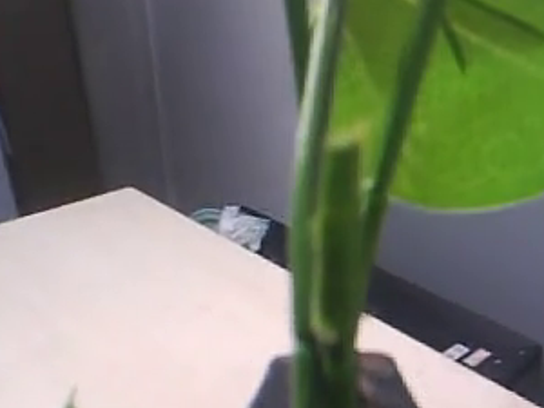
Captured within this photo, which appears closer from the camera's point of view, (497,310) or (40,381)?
(40,381)

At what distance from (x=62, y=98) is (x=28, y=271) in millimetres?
1428

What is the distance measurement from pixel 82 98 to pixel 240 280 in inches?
60.28

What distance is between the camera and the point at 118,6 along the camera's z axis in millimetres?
1914

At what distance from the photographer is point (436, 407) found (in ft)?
2.04

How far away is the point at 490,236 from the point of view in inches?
41.13

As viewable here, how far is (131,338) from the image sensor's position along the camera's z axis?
0.74 metres

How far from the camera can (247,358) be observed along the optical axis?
696 millimetres

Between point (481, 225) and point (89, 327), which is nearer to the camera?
point (89, 327)

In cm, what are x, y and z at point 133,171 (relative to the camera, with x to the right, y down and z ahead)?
(-31.7, -7.5, 207.8)

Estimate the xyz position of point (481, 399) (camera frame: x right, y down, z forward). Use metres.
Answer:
(0.148, 0.138, 0.626)

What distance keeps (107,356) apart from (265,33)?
890 millimetres

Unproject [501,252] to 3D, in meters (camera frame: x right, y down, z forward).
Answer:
(0.270, 0.058, 1.036)

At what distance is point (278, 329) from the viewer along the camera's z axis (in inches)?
28.83

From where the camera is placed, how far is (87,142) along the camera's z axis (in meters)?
2.28

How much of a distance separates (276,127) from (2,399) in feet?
3.12

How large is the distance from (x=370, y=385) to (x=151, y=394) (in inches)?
22.77

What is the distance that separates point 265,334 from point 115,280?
0.18 m

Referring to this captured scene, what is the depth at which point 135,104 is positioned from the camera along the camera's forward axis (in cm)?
198.7

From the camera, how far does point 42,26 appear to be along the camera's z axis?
2.16 meters
